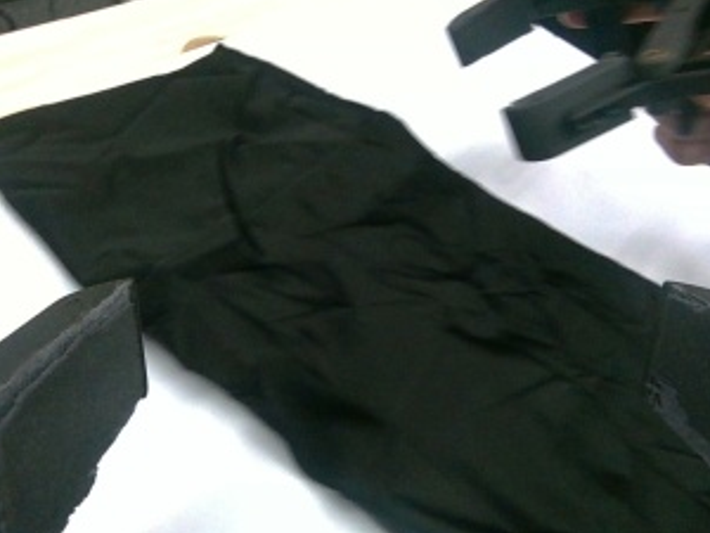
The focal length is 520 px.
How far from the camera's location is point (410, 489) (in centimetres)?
18.8

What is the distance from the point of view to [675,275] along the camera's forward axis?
0.290 metres

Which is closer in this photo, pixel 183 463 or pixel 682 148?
pixel 183 463

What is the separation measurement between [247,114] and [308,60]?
90mm

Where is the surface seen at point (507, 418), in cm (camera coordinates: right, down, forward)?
(6.3, 6.2, 21.3)

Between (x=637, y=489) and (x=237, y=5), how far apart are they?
1.340 feet

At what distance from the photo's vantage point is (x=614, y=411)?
0.228 m

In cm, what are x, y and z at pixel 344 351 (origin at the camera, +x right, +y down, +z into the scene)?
(-0.4, 3.4, 20.7)

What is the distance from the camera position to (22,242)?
21.5 cm

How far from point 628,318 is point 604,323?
0.052ft

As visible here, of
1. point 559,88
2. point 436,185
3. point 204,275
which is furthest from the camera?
point 436,185

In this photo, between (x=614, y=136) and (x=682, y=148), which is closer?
(x=682, y=148)

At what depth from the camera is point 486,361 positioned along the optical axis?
0.227 meters

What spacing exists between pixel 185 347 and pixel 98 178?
94 millimetres

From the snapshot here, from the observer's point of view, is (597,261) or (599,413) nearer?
(599,413)

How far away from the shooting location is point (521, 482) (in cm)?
19.8

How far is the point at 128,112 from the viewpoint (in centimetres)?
25.8

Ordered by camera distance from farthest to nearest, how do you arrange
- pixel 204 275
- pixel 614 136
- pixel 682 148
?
pixel 614 136
pixel 682 148
pixel 204 275

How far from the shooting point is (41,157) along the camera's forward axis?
0.228 metres

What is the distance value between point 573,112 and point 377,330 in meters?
0.111

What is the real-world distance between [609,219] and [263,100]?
21.4 centimetres

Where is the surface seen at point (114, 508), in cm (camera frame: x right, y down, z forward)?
(-7.9, 7.9, 16.7)

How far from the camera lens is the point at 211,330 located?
0.639 ft
